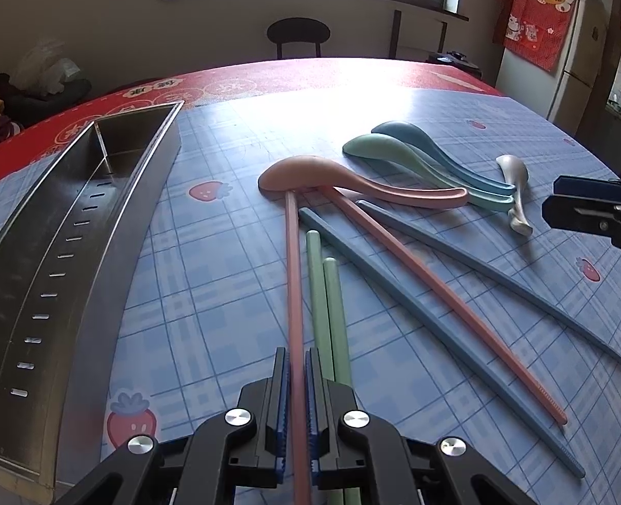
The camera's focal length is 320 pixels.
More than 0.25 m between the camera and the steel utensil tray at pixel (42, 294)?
Nope.
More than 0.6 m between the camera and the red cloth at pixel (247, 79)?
Nope.
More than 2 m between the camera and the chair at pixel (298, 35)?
Nope.
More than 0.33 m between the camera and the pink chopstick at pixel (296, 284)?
Nope.
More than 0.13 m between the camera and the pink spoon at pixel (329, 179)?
Yep.
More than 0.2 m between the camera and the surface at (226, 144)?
Yep.
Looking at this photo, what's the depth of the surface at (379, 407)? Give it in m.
Roughly 0.117 m.
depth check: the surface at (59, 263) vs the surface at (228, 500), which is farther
The surface at (59, 263).
